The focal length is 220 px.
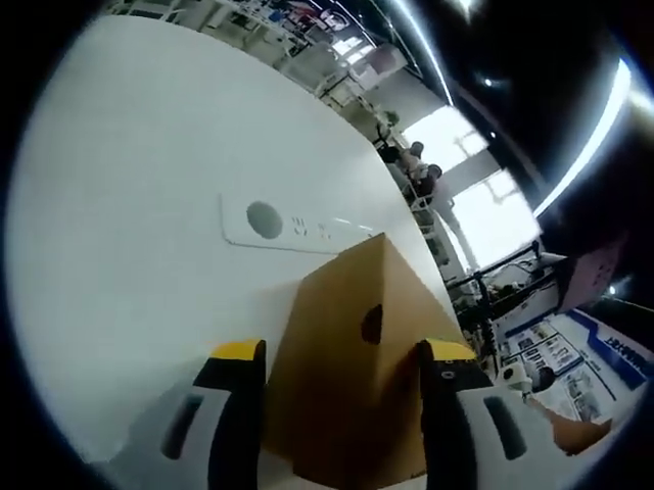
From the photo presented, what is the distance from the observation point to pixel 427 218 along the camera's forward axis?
2.215 meters

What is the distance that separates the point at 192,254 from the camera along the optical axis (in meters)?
0.131

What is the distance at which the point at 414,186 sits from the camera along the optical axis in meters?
2.976

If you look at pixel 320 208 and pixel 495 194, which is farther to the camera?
pixel 495 194

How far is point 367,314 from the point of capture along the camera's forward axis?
102 mm

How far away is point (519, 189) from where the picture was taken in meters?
3.584

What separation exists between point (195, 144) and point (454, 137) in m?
5.994

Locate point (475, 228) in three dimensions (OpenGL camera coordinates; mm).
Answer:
(3105, 438, -4187)

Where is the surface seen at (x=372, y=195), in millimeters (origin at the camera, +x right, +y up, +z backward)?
(81, 128, -518)

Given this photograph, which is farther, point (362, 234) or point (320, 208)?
point (362, 234)

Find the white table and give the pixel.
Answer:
(133, 184)

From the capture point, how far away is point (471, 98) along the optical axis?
3.300m

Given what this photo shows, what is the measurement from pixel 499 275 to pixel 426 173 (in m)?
2.087

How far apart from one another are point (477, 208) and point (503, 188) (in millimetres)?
892

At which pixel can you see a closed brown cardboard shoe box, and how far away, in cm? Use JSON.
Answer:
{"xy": [346, 296], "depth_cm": 12.4}

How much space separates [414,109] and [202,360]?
21.117ft

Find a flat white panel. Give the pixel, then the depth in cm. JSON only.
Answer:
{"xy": [291, 223], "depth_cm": 23.7}

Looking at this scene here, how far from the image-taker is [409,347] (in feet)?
0.316

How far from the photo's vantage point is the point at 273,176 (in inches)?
9.76

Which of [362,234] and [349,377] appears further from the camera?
[362,234]
